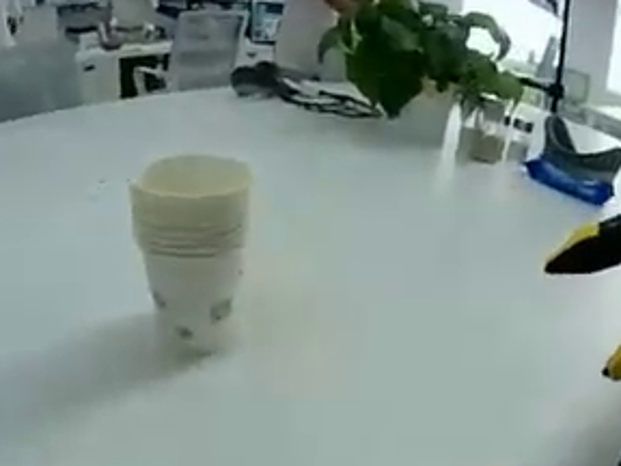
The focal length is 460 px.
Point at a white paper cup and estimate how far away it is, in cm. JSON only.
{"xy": [190, 288], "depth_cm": 27.3}
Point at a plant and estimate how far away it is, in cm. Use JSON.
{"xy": [402, 44], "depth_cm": 67.6}
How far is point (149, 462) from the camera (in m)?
0.23
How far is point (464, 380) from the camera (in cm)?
29.2
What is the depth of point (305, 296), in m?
0.37
